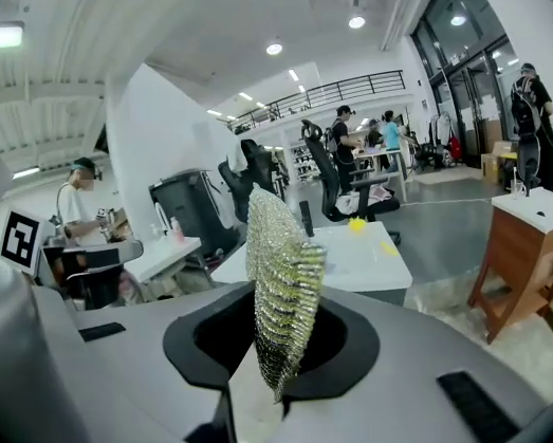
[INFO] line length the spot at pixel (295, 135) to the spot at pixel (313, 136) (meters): 5.34
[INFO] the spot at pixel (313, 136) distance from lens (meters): 1.07
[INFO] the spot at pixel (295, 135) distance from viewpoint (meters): 5.66
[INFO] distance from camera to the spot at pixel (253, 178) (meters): 1.50
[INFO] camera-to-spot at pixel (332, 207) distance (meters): 1.13
